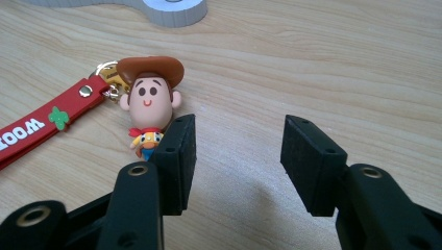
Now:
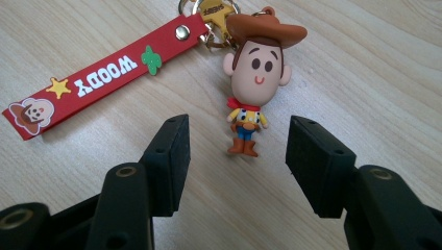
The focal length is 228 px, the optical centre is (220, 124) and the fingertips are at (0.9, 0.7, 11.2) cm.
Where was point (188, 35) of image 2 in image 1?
[91, 92]
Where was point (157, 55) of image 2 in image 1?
[64, 113]
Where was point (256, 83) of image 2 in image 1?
[145, 105]
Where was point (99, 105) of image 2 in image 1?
[6, 171]
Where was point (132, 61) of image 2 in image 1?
[40, 122]
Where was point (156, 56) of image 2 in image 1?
[63, 114]
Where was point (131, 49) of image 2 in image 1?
[38, 113]
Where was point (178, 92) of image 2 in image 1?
[88, 140]
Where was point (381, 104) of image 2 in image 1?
[275, 106]
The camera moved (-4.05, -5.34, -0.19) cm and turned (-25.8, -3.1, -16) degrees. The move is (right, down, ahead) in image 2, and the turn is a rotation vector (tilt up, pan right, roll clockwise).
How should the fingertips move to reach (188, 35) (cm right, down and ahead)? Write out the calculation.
In image 1: (91, 92)
Lens distortion: small
With the camera's turn undone = (91, 92) rotated by (25.8, 3.1, 16) degrees = (112, -68)
Shift in y = -68 - 35 = -103 px
Pixels from centre = -68 - 124 = -192 px
Depth = (focal length * move down - pixels from centre * move ahead) / shift = (228 * (-5.34) - (-192) * (-0.19)) / (-103) = (-1217.52 - 36.48) / (-103) = -1254 / (-103) = 12.2 cm
Right of the camera = (x - centre x) * depth / focal length = (188 - 220) * 12.2 / 228 = -1.7 cm
Down from the camera = (y - centre y) * depth / focal length = (35 - 124) * 12.2 / 228 = -4.8 cm
From the fingertips = (right, down, depth) - fingertips = (-1.7, -4.8, 12.2) - (0.9, 0.7, 11.2) = (-2.6, -5.5, 1.0) cm
Is that point where the fingertips would close? no
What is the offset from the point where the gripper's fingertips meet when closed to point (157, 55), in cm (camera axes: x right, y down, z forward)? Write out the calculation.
In image 1: (64, 113)
Lens distortion: small
With the camera's turn undone = (64, 113) rotated by (25.8, 3.1, 16) degrees = (81, -47)
Shift in y = -47 - 55 = -102 px
Pixels from centre = -47 - 124 = -171 px
Depth = (focal length * move down - pixels from centre * move ahead) / shift = (228 * (-5.34) - (-171) * (-0.19)) / (-102) = (-1217.52 - 32.49) / (-102) = -1250.01 / (-102) = 12.3 cm
Right of the camera = (x - centre x) * depth / focal length = (157 - 220) * 12.3 / 228 = -3.4 cm
Down from the camera = (y - centre y) * depth / focal length = (55 - 124) * 12.3 / 228 = -3.7 cm
From the fingertips = (right, down, depth) - fingertips = (-3.4, -3.7, 12.3) - (0.9, 0.7, 11.2) = (-4.3, -4.4, 1.1) cm
Is that point where the fingertips would close? no
